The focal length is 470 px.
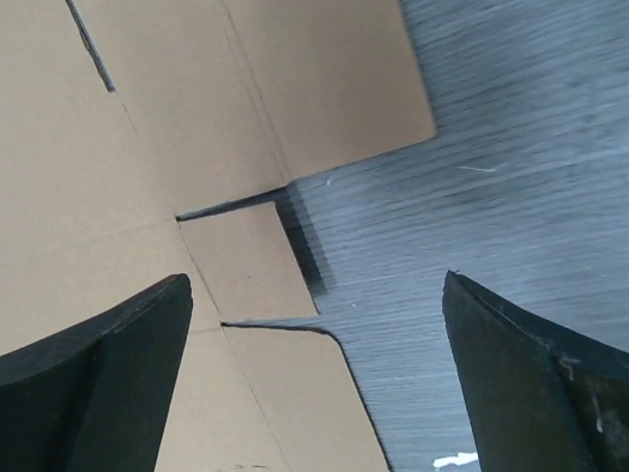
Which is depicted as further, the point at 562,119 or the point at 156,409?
the point at 562,119

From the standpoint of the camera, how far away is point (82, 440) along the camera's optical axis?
0.279 feet

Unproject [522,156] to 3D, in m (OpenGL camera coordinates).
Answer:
(0.073, 0.028, -0.162)

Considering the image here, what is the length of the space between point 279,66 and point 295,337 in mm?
124

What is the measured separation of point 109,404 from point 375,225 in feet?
0.40

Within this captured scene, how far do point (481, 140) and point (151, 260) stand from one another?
16.5 cm

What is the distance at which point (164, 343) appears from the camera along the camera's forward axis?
0.418 feet

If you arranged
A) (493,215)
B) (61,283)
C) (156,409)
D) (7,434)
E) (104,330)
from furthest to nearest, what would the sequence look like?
(61,283) > (493,215) > (156,409) > (104,330) > (7,434)

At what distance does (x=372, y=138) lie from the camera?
175 millimetres

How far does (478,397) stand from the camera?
0.12m

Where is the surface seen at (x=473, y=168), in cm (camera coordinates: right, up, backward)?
(5.8, 2.5, -16.9)

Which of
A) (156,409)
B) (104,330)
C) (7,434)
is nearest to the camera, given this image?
(7,434)

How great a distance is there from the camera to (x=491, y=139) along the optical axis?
16.3cm

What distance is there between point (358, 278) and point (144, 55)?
0.13m

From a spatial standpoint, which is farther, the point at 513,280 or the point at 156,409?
the point at 513,280

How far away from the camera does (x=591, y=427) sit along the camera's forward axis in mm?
69

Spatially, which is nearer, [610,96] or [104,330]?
[104,330]

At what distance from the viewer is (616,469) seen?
0.07 meters

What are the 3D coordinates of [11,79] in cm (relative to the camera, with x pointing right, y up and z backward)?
(-14.1, 7.3, -21.7)

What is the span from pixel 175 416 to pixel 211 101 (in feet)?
0.63

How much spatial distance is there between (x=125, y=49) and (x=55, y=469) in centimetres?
16.7

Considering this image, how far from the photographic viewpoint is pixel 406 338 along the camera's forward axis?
20.9 cm

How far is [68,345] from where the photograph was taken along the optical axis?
0.297 feet
